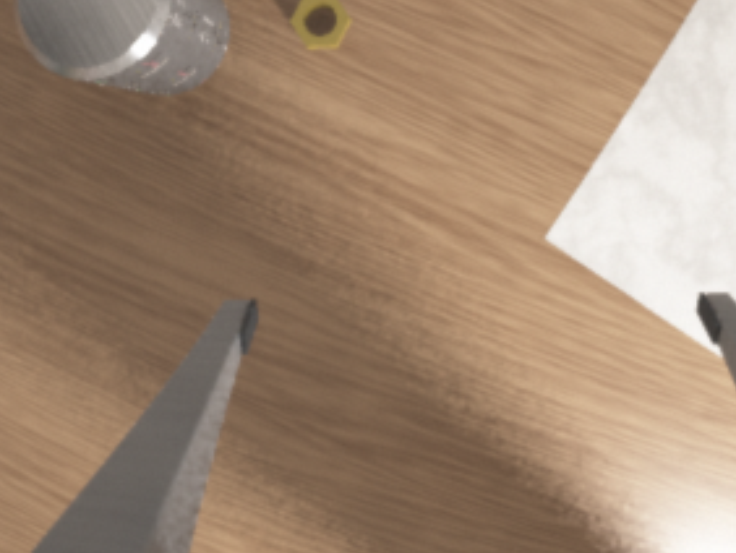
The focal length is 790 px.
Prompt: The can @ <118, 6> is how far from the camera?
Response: 26.3 cm

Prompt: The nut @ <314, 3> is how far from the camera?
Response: 36.5 cm

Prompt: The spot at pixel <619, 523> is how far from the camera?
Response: 42.8 cm

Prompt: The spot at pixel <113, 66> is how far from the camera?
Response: 26.8 cm

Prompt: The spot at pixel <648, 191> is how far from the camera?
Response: 39.4 cm

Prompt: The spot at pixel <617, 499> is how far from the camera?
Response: 42.5 cm

